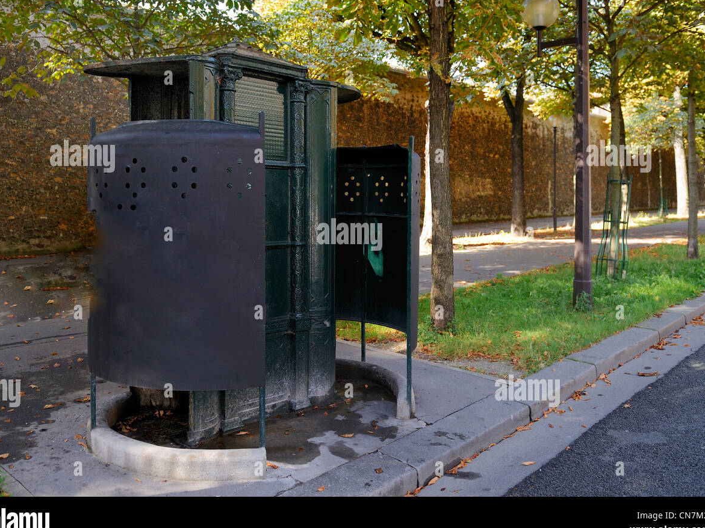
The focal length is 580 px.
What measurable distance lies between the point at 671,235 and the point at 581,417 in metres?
16.7

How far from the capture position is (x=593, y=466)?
384cm

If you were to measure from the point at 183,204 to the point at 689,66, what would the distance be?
35.3 ft

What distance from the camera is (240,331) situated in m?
3.46

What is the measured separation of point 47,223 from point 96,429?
11480mm

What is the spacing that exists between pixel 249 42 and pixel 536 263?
7.76 meters

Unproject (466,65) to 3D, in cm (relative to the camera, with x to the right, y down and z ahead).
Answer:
(142, -246, 718)

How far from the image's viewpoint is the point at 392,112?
20620 millimetres

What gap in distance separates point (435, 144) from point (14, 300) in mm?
7172

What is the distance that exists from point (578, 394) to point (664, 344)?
2494 mm

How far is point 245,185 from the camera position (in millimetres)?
3434

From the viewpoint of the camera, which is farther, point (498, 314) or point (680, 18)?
point (680, 18)

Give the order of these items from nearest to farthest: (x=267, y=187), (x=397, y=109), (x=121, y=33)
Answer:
(x=267, y=187)
(x=121, y=33)
(x=397, y=109)

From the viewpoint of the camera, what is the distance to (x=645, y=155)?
3573cm

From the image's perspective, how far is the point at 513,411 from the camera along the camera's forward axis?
4.62 metres

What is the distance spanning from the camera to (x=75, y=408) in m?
4.71

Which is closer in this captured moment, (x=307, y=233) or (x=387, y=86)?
(x=307, y=233)

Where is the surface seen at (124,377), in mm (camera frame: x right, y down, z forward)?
(-1384, 688, 3509)

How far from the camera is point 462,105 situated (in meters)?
23.1

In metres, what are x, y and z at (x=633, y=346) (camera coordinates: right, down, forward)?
(3.18, 0.93, 6.58)

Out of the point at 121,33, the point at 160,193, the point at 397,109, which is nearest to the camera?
the point at 160,193

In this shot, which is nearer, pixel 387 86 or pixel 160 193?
pixel 160 193

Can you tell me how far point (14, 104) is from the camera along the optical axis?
12.9m
